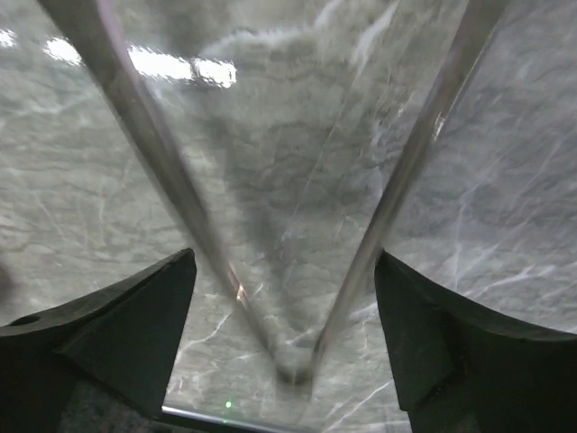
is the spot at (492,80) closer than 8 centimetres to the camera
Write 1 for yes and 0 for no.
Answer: 0
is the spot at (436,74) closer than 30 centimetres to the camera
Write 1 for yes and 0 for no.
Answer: 1
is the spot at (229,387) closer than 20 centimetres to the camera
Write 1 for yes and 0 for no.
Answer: 0
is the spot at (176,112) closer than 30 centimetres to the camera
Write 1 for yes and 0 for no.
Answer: 1
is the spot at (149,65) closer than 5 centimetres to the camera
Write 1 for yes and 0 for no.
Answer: 0
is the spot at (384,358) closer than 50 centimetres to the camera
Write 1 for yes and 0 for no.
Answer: 1
